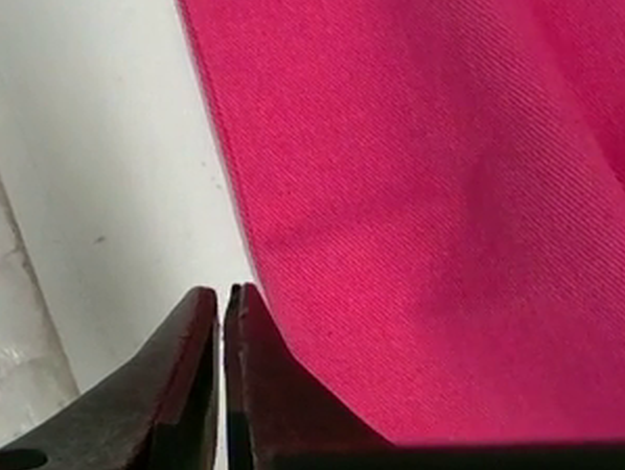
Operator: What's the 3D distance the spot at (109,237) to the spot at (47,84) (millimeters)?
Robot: 61 millimeters
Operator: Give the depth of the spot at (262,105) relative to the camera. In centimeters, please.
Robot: 27 centimeters
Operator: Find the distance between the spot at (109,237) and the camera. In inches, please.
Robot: 11 inches
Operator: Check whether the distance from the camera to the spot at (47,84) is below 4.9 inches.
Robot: no
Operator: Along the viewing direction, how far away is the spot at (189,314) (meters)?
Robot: 0.13 meters
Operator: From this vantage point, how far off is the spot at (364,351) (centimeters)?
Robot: 26 centimeters
